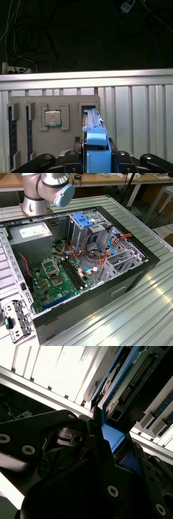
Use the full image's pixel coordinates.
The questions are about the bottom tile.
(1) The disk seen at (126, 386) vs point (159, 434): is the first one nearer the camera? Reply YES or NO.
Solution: YES
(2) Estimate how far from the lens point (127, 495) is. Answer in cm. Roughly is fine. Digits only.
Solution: 7
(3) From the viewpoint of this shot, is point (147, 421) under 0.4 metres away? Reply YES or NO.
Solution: YES
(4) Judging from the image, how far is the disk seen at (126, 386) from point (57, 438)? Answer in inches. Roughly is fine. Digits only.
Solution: 3
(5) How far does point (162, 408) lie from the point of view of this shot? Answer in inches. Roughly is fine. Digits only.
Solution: 11
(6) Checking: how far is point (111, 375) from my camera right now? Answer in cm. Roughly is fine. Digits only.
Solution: 19
